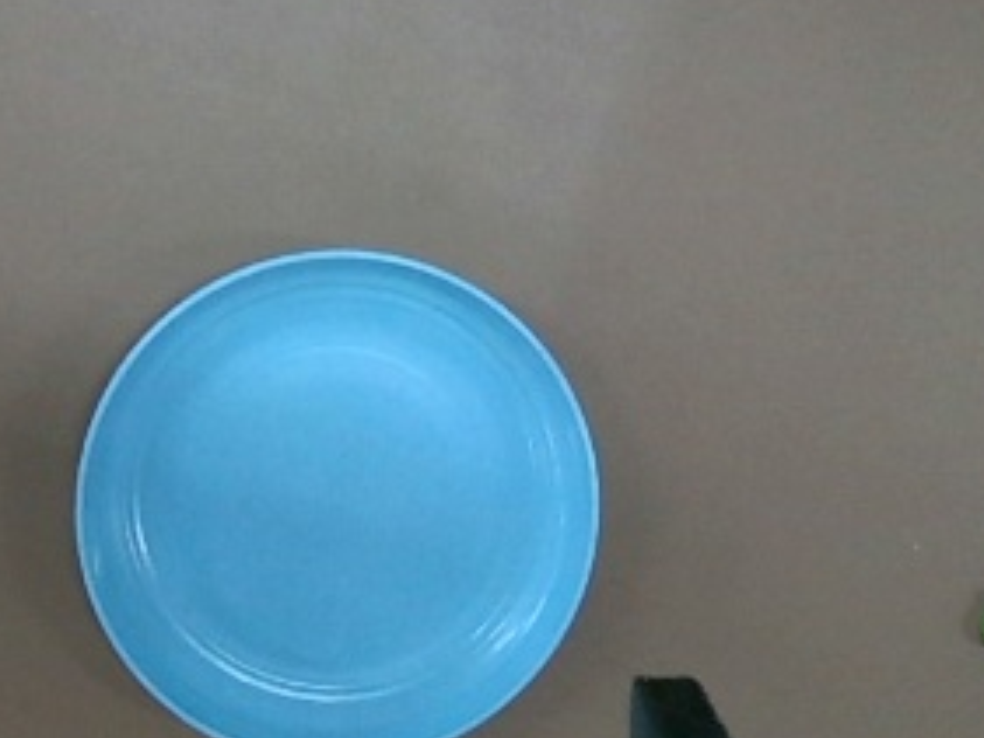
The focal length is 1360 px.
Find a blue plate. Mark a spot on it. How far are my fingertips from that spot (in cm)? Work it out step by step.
Where the fingertips would meet: pixel (233, 706), depth ≈ 16.4 cm
Blue plate: pixel (334, 501), depth ≈ 53.1 cm
Ahead = object depth − fingertip depth = 53.1 − 16.4 = 36.7 cm
Right of the fingertips ≈ 1.6 cm
Down from the fingertips ≈ 5.8 cm
Distance = √(ahead² + right² + down²) = √(36.7² + 1.6² + 5.8²) = 37.2 cm
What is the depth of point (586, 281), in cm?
53.9
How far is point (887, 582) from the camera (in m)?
0.550
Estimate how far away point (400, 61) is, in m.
0.532
